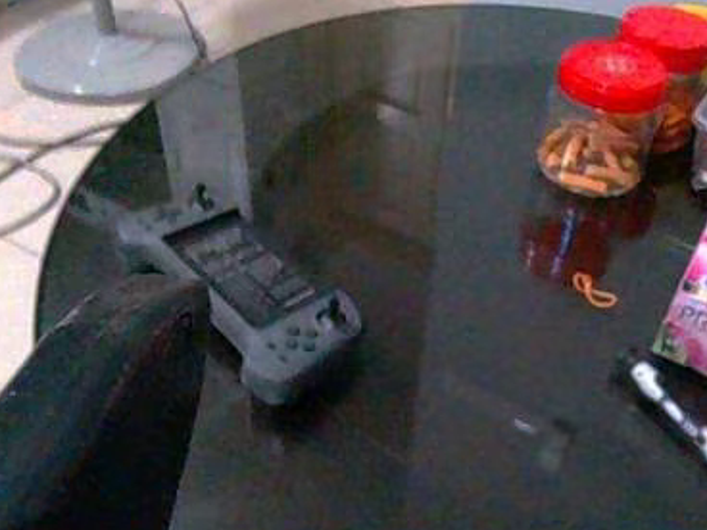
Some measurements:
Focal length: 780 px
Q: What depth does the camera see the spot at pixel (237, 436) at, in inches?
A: Looks like 15.3 inches.
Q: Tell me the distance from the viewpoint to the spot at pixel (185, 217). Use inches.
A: I'd estimate 18.5 inches.
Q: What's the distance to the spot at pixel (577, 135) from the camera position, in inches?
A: Around 21.3 inches.
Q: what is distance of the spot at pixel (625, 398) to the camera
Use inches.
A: I'd estimate 15.8 inches.
